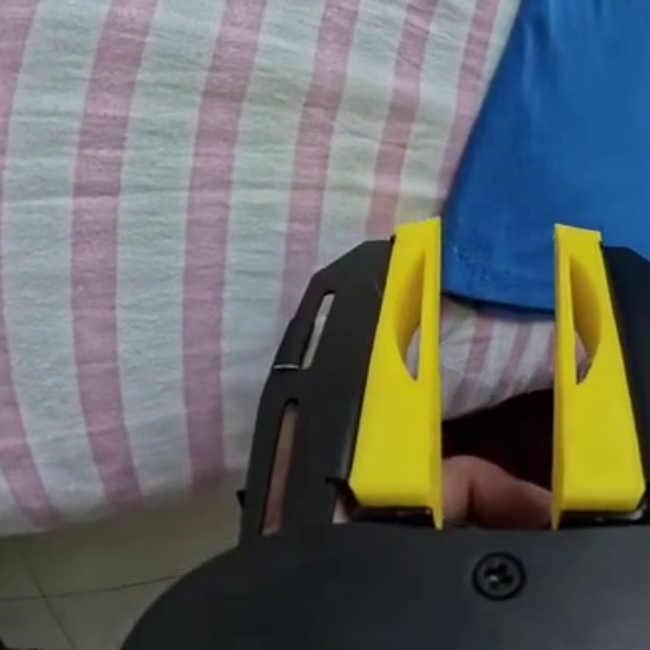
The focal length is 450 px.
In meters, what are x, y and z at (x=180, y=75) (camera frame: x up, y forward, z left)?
(0.074, 0.128, 0.051)

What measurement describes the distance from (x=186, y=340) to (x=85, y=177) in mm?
62

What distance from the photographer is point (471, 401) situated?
255 mm

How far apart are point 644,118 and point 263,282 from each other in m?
0.307

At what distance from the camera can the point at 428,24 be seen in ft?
0.524

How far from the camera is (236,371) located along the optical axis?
17.2 centimetres

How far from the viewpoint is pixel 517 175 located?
20.4 centimetres

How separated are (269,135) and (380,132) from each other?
0.048 m

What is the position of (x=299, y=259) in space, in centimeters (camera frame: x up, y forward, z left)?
(2.4, 17.1, 1.0)

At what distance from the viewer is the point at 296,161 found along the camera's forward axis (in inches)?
6.19

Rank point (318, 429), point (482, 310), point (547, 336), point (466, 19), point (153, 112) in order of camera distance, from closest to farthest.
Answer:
point (318, 429) < point (153, 112) < point (466, 19) < point (482, 310) < point (547, 336)

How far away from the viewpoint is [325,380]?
0.286ft

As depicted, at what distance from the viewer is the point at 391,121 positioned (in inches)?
6.63

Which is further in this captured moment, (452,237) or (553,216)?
(553,216)

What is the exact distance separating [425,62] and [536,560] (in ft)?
0.608

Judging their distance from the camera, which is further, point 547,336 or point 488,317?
point 547,336

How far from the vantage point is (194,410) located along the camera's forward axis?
16.9cm

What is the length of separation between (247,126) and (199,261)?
0.048 m

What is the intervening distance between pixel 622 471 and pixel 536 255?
0.197 meters

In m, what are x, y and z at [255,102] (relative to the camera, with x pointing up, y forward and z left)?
(0.073, 0.143, 0.028)

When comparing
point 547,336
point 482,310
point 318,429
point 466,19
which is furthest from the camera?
point 547,336

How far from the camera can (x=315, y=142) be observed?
0.158 metres

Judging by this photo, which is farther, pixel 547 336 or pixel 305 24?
pixel 547 336
